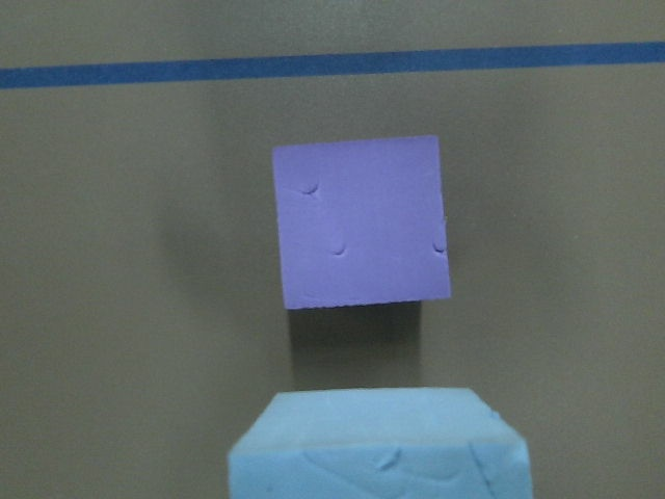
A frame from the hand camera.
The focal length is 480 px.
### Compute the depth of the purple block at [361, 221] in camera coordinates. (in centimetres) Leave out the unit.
17.4

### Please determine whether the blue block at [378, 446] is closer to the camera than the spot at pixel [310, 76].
yes

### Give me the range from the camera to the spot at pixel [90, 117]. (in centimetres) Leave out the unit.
23.5

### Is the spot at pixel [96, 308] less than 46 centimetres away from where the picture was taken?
yes

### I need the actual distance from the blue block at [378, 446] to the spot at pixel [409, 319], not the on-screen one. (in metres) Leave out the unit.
0.123

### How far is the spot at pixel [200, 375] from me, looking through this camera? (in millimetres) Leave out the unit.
238

